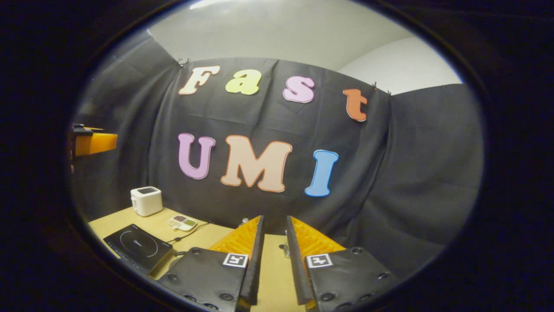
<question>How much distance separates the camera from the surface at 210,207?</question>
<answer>815 mm</answer>
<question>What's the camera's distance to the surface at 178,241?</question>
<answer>438 mm</answer>
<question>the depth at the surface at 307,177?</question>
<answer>876 mm</answer>
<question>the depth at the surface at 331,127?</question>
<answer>887 mm</answer>
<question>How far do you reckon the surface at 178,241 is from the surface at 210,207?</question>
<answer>389 mm</answer>
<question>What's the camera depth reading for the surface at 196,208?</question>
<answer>811 mm</answer>
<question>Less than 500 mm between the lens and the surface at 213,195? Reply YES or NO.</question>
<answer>NO</answer>
